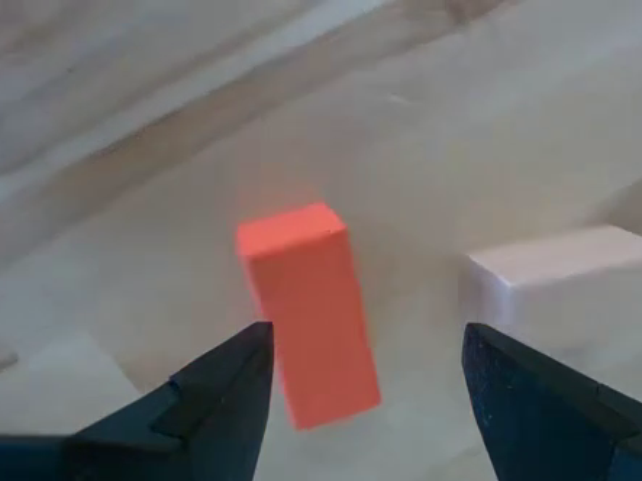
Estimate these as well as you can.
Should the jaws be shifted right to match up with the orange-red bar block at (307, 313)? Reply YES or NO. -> NO
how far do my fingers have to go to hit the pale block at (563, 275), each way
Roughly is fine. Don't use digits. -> six centimetres to the right, then zero centimetres up, then four centimetres forward
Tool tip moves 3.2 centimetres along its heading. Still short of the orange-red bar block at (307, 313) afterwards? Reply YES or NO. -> NO
